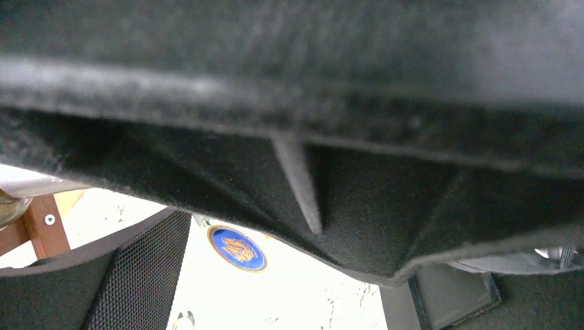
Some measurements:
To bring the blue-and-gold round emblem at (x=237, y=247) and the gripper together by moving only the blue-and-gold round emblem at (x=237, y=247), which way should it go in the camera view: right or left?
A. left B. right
B.
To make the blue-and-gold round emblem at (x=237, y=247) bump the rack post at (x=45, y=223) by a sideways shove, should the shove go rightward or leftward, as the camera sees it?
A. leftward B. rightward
A.
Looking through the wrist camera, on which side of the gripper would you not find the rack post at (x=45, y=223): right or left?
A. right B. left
A.
